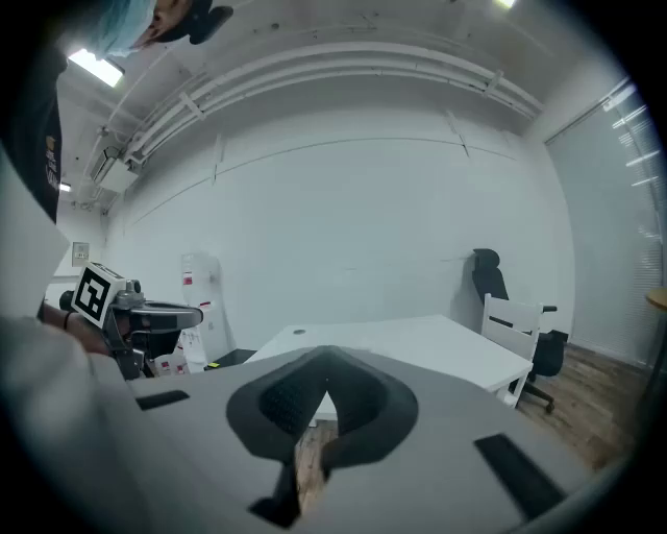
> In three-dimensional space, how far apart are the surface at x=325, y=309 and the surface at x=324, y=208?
29.8 in
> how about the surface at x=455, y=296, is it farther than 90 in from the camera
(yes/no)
no
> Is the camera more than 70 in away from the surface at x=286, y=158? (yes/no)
no
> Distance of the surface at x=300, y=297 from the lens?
45.6 in
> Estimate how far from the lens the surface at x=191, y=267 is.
40.0 in
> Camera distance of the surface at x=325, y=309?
44.7 in
